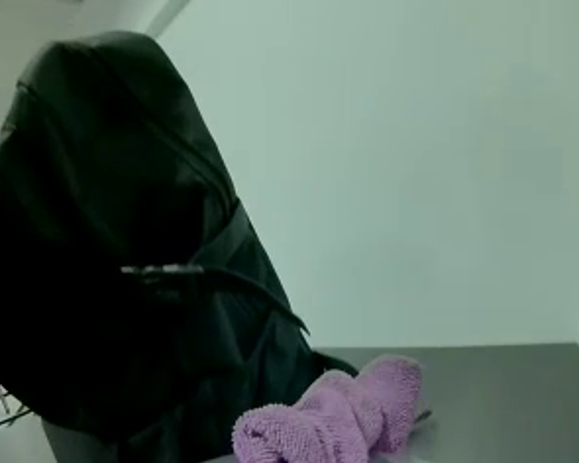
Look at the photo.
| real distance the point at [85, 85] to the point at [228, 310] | 211 mm |
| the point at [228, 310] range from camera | 242 mm |
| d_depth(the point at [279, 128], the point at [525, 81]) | 367 mm |
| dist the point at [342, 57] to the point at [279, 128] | 240 mm |
